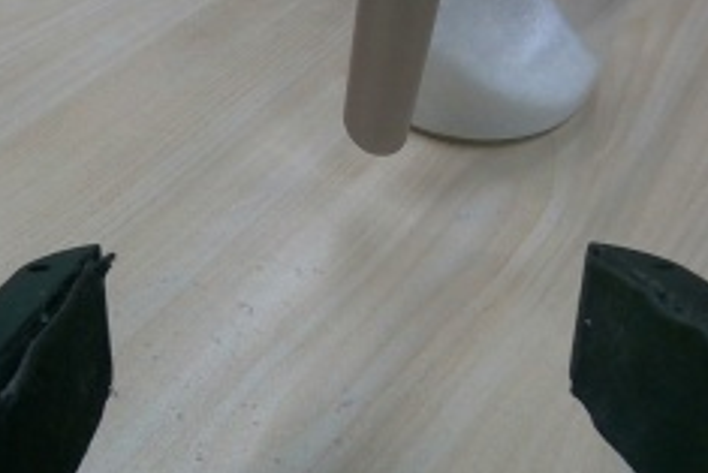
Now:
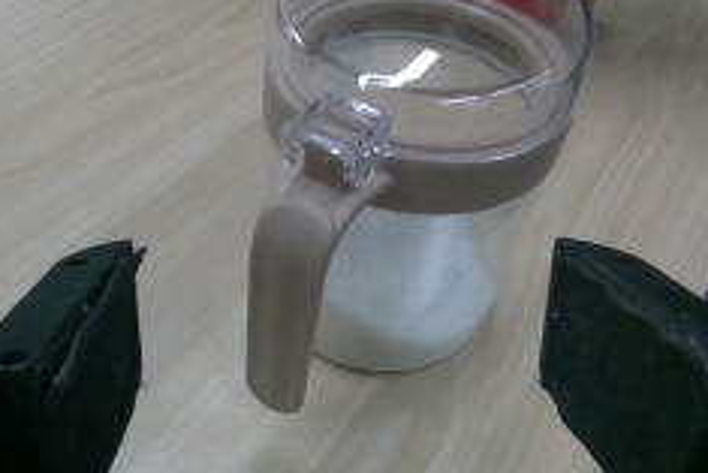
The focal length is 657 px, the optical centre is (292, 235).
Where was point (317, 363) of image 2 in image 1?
[409, 137]
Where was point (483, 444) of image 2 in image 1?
[591, 211]
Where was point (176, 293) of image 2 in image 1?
[255, 76]
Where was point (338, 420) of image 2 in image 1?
[434, 187]
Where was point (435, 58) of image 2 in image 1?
out of view
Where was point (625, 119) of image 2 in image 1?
out of view
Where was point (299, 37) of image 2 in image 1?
out of view
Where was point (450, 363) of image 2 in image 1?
[551, 140]
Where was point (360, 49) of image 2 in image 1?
out of view
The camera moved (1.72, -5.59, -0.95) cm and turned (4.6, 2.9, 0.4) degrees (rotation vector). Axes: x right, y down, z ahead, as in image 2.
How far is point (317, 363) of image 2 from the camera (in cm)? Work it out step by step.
In image 1: (409, 137)
Lens distortion: small
With the camera's turn undone = (409, 137) rotated by (-4.6, -2.9, -0.4) degrees = (374, 190)
Shift in y = 190 - 363 = -173 px
Pixels from centre = 190 - 235 = -45 px
Depth = (focal length * move down - pixels from centre * move ahead) / shift = (657 * (-5.59) - (-45) * (-0.95)) / (-173) = (-3672.63 - 42.75) / (-173) = -3715.38 / (-173) = 21.5 cm
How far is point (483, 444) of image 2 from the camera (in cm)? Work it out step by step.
In image 1: (591, 211)
Lens distortion: small
With the camera's turn undone = (591, 211) rotated by (-4.6, -2.9, -0.4) degrees = (552, 262)
Shift in y = 262 - 444 = -182 px
Pixels from centre = 262 - 235 = 27 px
Depth = (focal length * move down - pixels from centre * move ahead) / shift = (657 * (-5.59) - 27 * (-0.95)) / (-182) = (-3672.63 - (-25.65)) / (-182) = -3646.98 / (-182) = 20.0 cm
